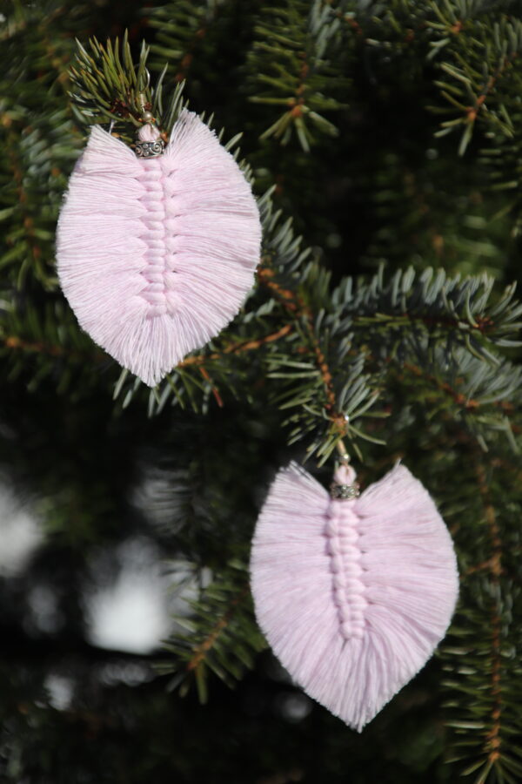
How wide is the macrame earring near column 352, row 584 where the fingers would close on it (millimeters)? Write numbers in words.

fifty-six millimetres

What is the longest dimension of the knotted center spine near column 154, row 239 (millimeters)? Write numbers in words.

thirty-nine millimetres

